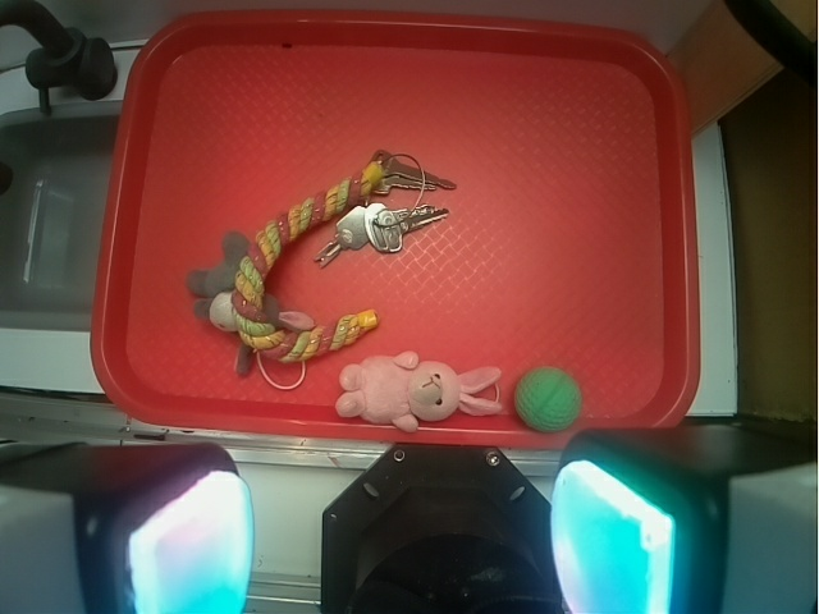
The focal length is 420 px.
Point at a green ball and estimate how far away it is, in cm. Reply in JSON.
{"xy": [547, 397], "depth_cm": 26.1}
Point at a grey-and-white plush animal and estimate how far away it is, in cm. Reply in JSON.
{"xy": [211, 279], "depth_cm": 26.6}
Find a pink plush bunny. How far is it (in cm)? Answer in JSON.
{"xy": [411, 386], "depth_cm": 26.6}
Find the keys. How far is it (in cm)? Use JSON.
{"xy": [379, 227], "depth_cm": 29.4}
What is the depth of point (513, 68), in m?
0.309
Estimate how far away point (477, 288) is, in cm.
29.4
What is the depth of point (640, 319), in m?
0.290
